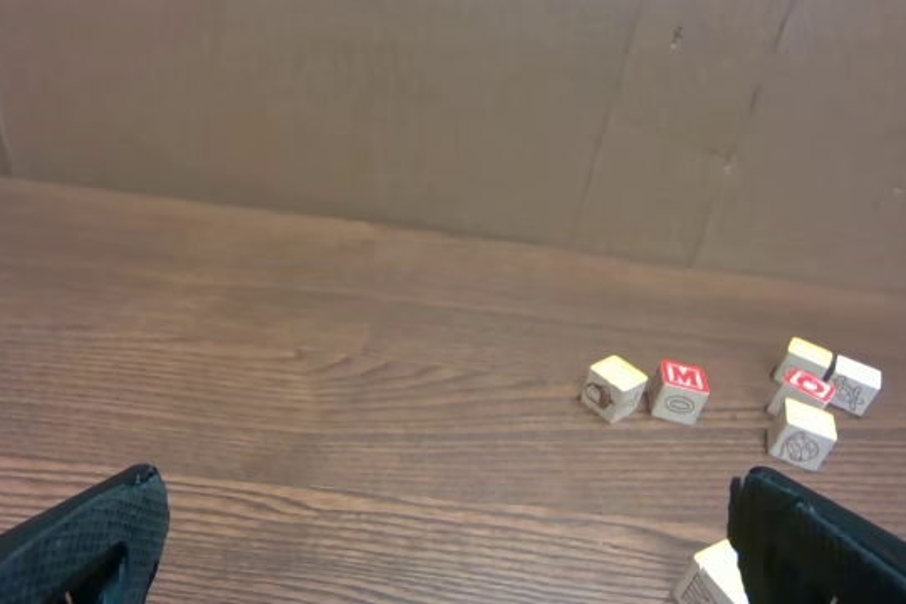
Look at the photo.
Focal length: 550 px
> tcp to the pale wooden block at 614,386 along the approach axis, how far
9.1 inches.
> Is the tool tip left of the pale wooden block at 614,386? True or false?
True.
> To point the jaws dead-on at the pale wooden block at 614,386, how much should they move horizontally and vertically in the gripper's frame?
Right: 4.5 inches / down: 5.4 inches.
